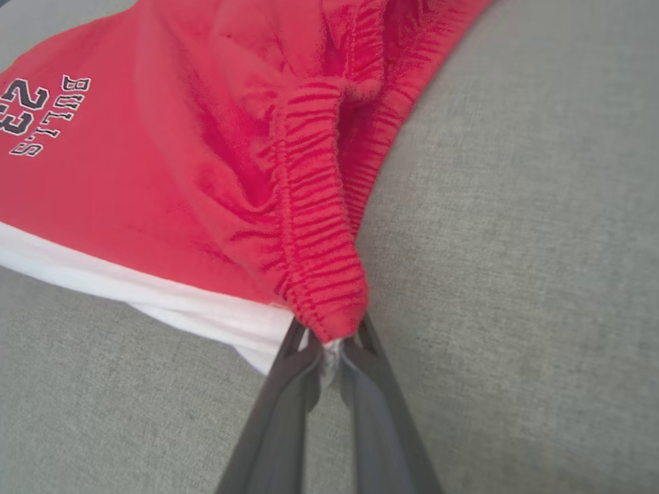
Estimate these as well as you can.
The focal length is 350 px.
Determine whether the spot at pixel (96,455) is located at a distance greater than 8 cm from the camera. Yes.
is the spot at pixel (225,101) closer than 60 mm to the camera No.
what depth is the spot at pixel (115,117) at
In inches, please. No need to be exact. Roughly 7 in.
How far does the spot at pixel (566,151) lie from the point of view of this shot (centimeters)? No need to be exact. Roughly 11 cm.
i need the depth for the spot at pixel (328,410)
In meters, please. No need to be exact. Roughly 0.11 m.
